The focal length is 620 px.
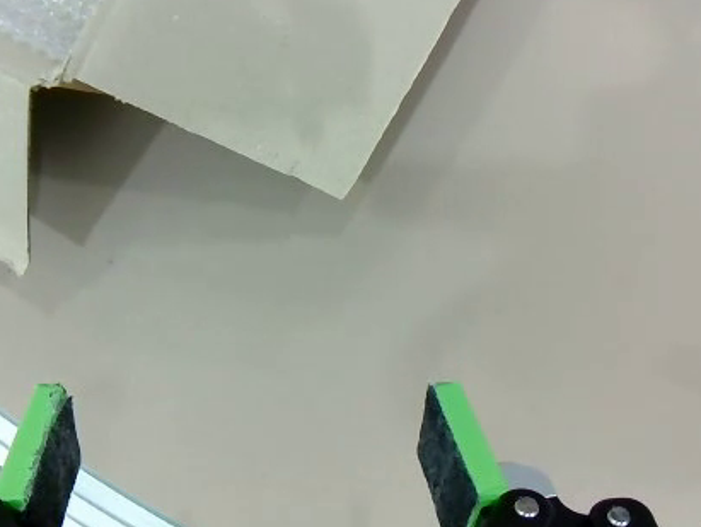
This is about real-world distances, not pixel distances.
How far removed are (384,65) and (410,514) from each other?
0.765 feet

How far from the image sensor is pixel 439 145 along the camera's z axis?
287mm

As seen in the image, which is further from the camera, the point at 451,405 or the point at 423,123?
the point at 423,123

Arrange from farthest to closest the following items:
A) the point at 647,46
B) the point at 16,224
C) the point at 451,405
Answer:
the point at 647,46 > the point at 16,224 > the point at 451,405

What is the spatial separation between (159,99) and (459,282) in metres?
0.17

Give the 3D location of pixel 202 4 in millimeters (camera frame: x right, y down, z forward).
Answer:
(-52, -93, 205)

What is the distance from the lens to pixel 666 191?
0.29 meters

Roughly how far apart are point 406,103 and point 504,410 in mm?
162

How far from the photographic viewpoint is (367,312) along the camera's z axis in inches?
11.93

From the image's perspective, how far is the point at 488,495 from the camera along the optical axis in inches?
4.47

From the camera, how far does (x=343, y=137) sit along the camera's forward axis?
0.25 meters

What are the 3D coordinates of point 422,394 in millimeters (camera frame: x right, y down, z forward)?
(37, 67, 309)

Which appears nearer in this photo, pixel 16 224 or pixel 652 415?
pixel 16 224

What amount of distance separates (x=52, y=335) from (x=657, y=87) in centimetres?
34.7

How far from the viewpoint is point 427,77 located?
281mm

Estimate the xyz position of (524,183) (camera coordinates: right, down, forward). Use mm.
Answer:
(84, -38, 289)

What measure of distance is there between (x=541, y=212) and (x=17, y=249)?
0.25 m

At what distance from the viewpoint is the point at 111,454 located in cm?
32.5

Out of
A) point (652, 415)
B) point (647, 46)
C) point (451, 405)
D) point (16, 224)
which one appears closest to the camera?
point (451, 405)

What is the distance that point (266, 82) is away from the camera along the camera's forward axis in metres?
0.23

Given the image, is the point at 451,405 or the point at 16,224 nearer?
the point at 451,405

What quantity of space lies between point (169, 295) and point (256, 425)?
82 mm

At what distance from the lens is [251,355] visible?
1.016ft
